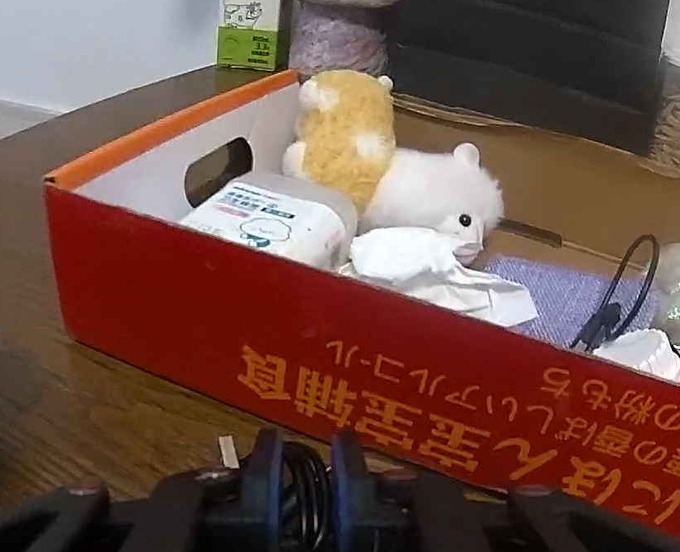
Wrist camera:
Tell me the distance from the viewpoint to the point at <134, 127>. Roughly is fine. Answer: 48 cm
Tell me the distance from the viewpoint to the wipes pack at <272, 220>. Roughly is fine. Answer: 26 cm
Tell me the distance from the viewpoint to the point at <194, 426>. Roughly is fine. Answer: 21 cm
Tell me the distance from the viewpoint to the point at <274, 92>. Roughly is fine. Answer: 36 cm
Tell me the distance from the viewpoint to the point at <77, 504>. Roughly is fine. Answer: 8 cm
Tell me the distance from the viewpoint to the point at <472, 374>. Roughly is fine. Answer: 17 cm
